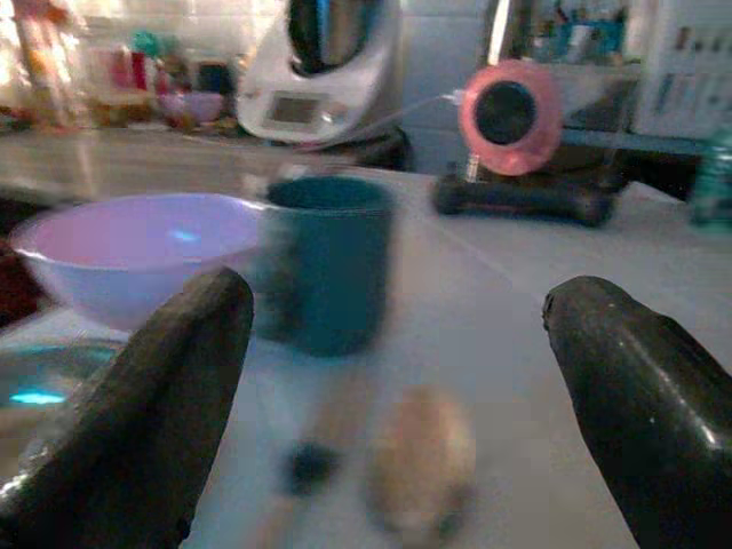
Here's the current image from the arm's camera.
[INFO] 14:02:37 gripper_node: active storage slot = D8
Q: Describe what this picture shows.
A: A blurry view of a kitchen counter between two dark gripper fingers, with a light purple bowl, a dark teal cup, a round pink device and a white kitchen appliance in the background.
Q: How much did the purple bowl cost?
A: The photo can't show what the bowl cost, so I can't tell.
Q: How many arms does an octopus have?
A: An octopus has eight arms.
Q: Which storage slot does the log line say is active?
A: The active storage slot is D8.
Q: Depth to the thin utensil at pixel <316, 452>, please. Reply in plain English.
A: Its depth is about 0.199 m.
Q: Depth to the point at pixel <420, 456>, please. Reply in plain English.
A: Approximately 0.196 m.
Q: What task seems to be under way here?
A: Possibly picking up a kitchen item
